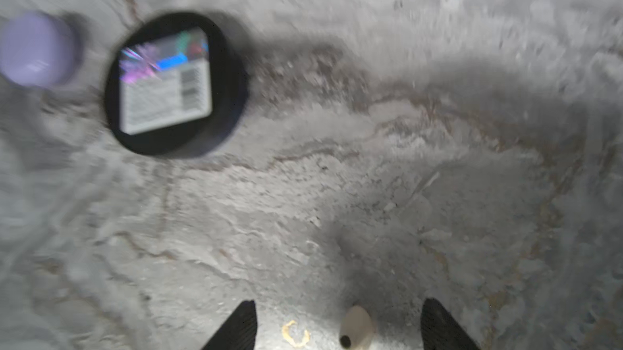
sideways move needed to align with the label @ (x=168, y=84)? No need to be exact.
For the label @ (x=168, y=84): 4in to the left.
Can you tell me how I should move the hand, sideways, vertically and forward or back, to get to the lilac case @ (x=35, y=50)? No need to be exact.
Roughly 8in to the left, 3in up and 5in forward.
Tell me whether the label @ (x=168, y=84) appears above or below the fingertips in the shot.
In the shot, the label @ (x=168, y=84) is above the fingertips.
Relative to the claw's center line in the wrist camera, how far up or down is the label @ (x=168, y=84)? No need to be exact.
2in up in the wrist view.
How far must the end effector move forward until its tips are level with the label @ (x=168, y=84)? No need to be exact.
4in along the approach axis.
